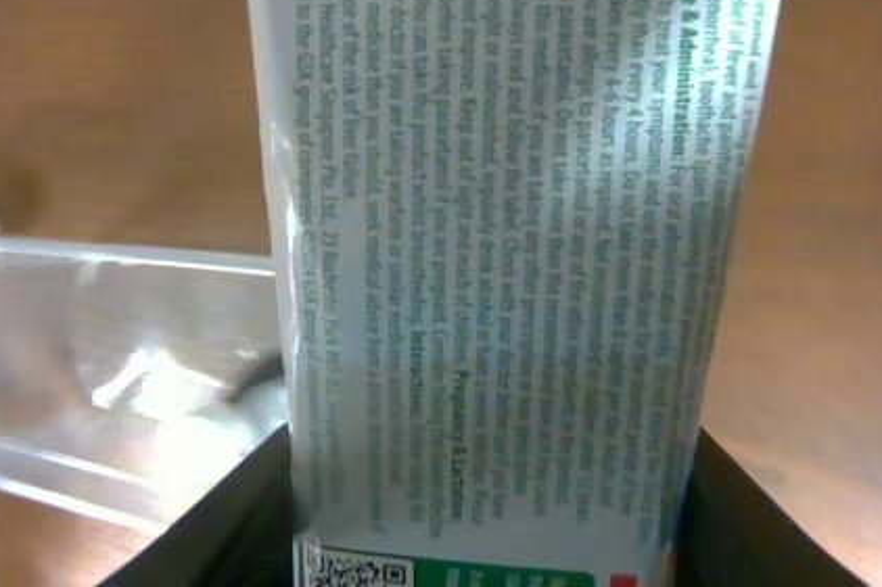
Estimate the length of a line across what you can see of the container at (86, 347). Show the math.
True size ≈ 18.7 cm
Edges: (86, 514), (106, 247)
Apparent size = √((106 − 86)² + (514 − 247)²) = 268 px
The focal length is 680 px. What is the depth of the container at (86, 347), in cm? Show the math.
Depth = focal length × true size ÷ apparent size = 680 × 18.7 ÷ 268 = 47.4 cm
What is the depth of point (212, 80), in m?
0.433
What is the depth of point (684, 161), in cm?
6.5
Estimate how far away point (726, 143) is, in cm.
6.5
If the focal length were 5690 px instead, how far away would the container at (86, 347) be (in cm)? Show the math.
Depth = focal length × true size ÷ apparent size = 5690 × 18.7 ÷ 268 = 397.0 cm
